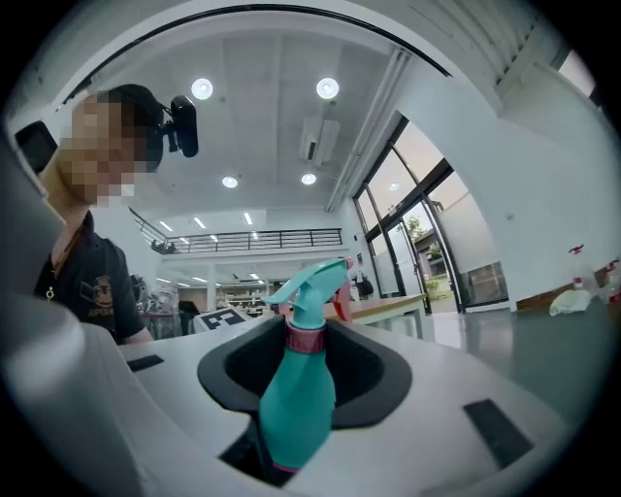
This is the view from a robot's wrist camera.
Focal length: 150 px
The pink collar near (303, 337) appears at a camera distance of 0.08 m.
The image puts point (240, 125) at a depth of 2.82 m.
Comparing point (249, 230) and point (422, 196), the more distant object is point (249, 230).
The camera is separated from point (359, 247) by 4.46 m.
